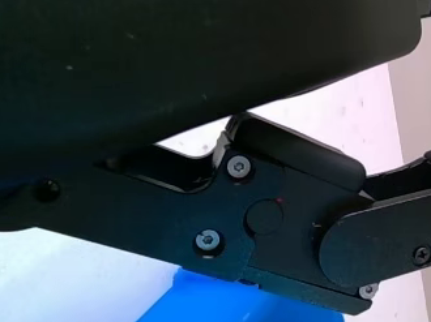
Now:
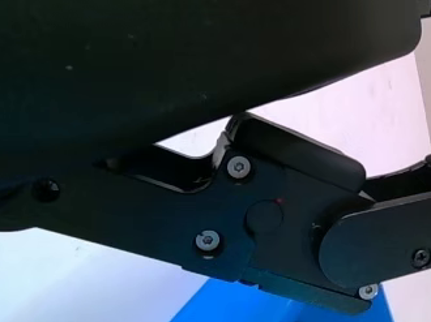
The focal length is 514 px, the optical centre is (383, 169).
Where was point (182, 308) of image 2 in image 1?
out of view
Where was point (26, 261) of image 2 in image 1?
out of view
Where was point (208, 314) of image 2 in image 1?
out of view
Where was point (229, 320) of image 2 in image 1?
out of view
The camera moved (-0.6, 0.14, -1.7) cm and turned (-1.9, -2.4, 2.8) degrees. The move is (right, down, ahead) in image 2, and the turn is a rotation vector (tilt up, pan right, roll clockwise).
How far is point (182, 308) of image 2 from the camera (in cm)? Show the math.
In image 1: out of view, so can't triangulate
Depth ≈ 25.9 cm
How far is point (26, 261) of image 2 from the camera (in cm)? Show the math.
In image 1: out of view, so can't triangulate
Depth ≈ 19.1 cm
